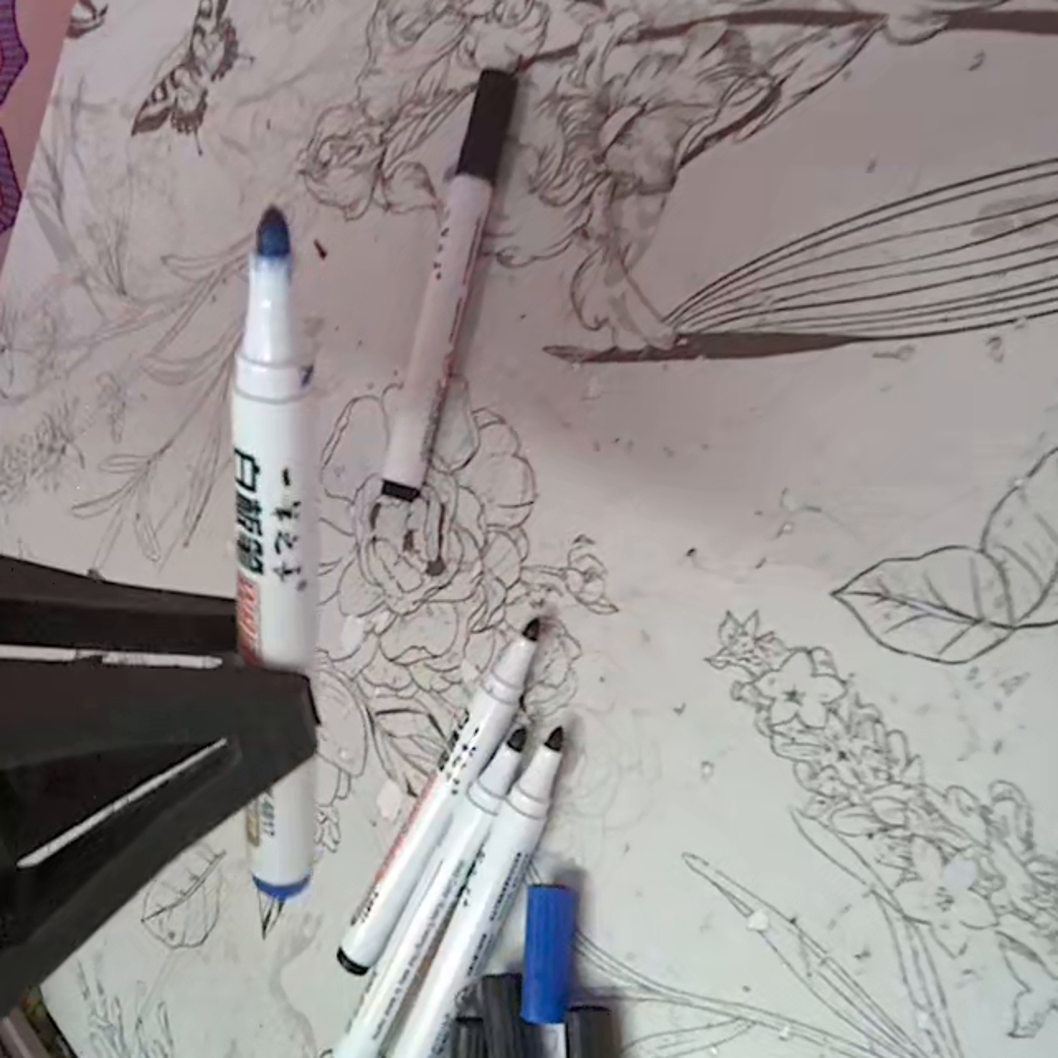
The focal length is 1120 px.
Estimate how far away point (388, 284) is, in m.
0.408
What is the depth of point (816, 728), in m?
0.279
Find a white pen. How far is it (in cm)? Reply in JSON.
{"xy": [497, 695], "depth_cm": 33.5}
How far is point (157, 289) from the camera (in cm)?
51.6
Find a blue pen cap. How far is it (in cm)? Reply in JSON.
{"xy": [552, 910], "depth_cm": 31.4}
